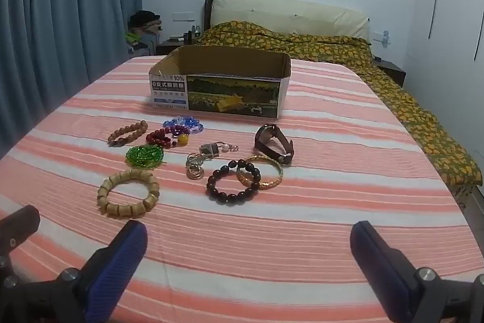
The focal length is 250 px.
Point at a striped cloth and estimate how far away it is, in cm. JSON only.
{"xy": [260, 279], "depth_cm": 22.1}
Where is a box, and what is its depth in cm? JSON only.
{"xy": [206, 78], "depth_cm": 45.6}
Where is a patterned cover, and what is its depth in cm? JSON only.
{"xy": [449, 158], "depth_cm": 89.4}
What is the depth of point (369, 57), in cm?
210.2
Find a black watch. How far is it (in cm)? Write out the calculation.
Position in the image: (266, 133)
Opposite edges: (257, 131), (293, 154)
Apparent size = sqrt((293 - 257)^2 + (154 - 131)^2) = 43 px
Physical size: about 6.8 cm
Depth = focal length * physical size / apparent size = 250 * 6.8 / 43 = 39.5 cm
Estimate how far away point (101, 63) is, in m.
1.678
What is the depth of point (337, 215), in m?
0.294
